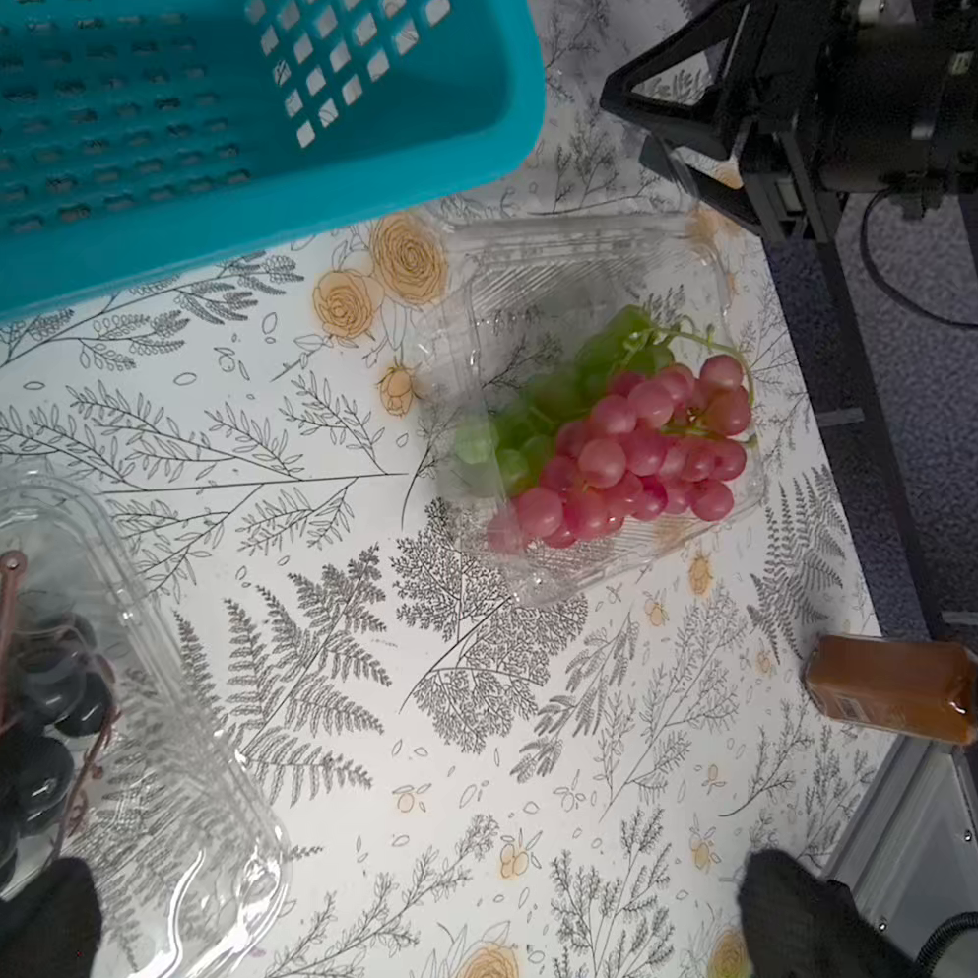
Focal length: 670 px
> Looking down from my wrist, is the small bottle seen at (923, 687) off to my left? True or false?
false
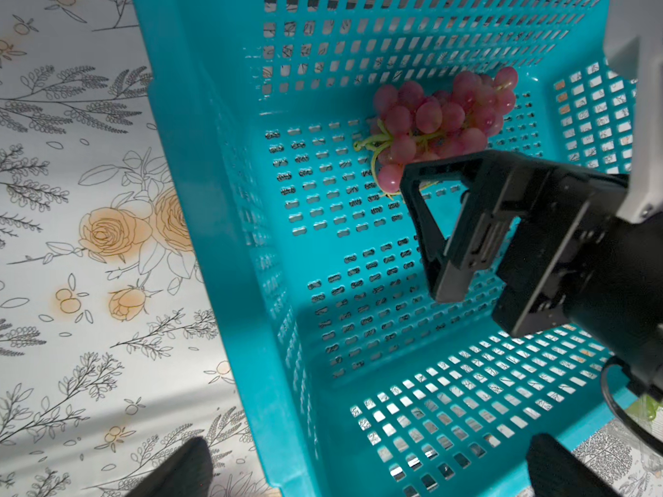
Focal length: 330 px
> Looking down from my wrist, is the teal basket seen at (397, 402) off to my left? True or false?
false
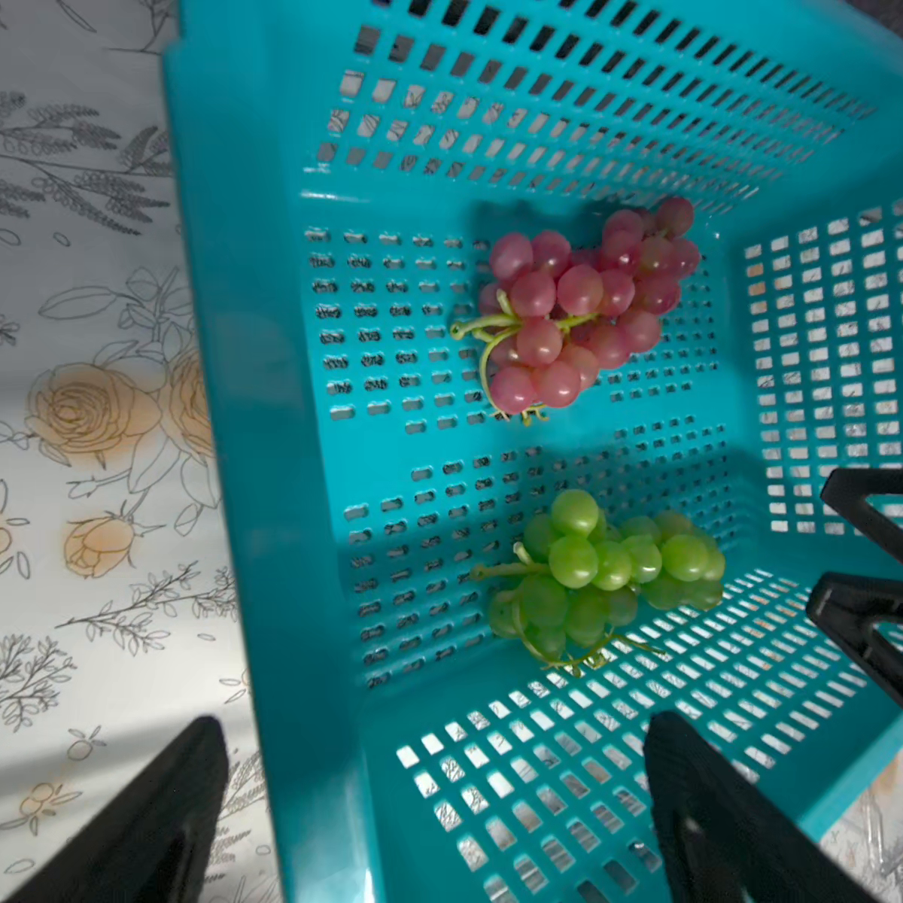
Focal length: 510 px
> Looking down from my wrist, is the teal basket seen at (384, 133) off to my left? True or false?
true
